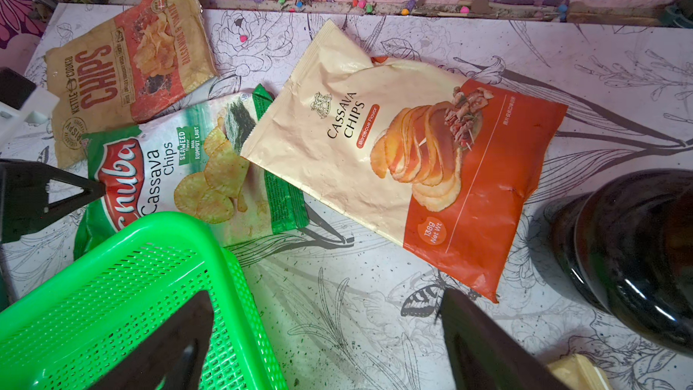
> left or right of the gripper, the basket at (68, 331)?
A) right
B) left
B
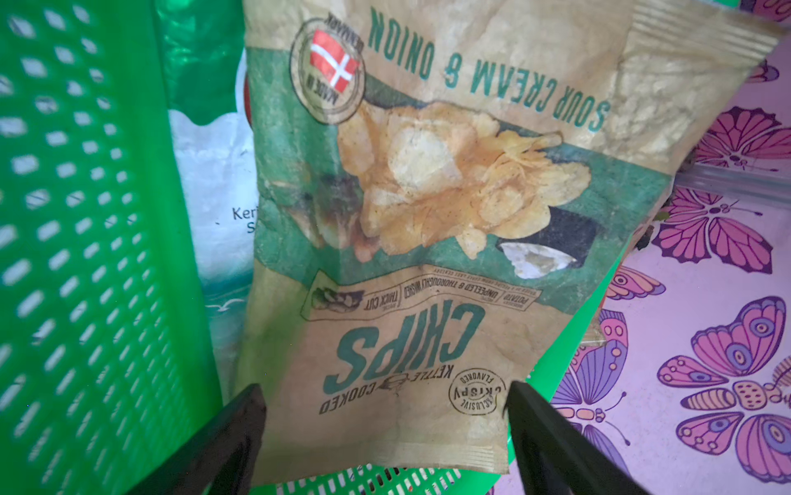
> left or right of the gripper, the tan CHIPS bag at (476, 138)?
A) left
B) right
B
